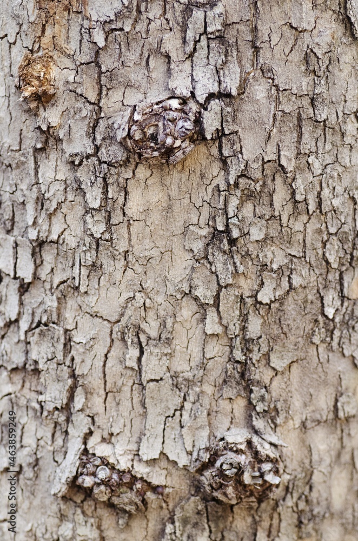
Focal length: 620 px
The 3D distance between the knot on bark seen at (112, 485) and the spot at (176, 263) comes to 15.8 cm.
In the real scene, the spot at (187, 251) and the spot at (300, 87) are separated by 13.6 cm, point to point.
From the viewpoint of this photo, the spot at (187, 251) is 42.9 cm away.
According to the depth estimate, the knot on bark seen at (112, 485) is 42.8 cm from the camera.
